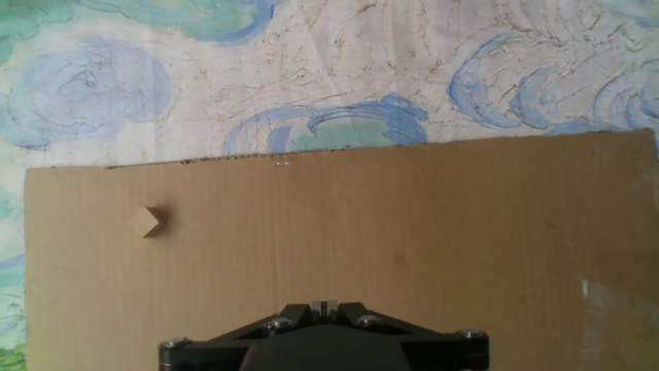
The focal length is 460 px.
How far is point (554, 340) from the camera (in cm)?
40.9
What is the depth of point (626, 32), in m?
0.435
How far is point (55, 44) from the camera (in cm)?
44.0
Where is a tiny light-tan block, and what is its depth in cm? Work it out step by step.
Pixel: (145, 222)
Edges: (135, 232), (154, 212)
Apparent size = sqrt((154 - 135)^2 + (232 - 212)^2) = 28 px
Real size ≈ 2.4 cm
Distance = focal length * real size / apparent size = 460 * 2.4 / 28 = 39.4 cm
